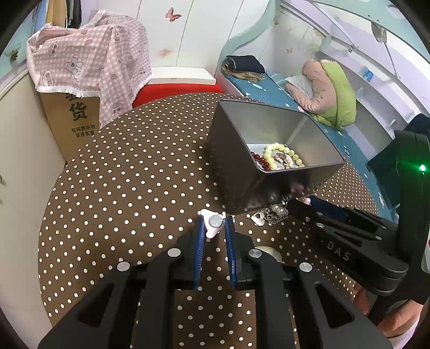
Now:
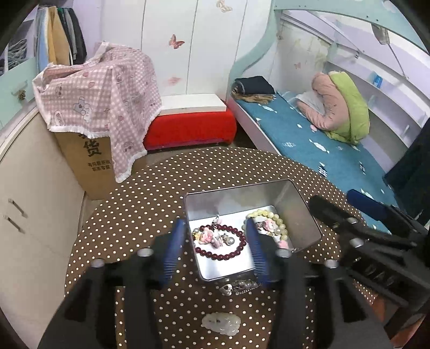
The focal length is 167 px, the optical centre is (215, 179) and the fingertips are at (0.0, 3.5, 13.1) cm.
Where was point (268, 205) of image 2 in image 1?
[281, 143]
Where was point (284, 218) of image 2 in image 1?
[299, 153]
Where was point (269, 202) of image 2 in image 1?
[282, 140]
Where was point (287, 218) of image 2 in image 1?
[302, 153]
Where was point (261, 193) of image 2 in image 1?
[275, 128]
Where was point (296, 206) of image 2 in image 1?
[313, 139]
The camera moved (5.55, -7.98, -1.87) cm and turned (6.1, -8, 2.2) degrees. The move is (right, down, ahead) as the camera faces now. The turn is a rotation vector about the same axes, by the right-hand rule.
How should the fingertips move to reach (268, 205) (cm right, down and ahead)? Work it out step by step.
Same point in image 1: (281, 143)
Lens distortion: too large to triangulate
Depth ≈ 25.1 cm
Right of the camera ≈ 8.3 cm
Down from the camera ≈ 4.0 cm
From the fingertips = (right, down, depth) − fingertips = (8.3, 4.0, 25.1) − (0.0, 3.5, 13.1) = (8.3, 0.5, 12.0) cm
If I closed now, would that point be between the fingertips? no
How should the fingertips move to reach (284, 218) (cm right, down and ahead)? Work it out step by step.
Same point in image 1: (299, 153)
Lens distortion: too large to triangulate
Depth ≈ 23.3 cm
Right of the camera ≈ 10.4 cm
Down from the camera ≈ 5.8 cm
From the fingertips = (right, down, depth) − fingertips = (10.4, 5.8, 23.3) − (0.0, 3.5, 13.1) = (10.4, 2.3, 10.2) cm
If I closed now, would that point be between the fingertips? no
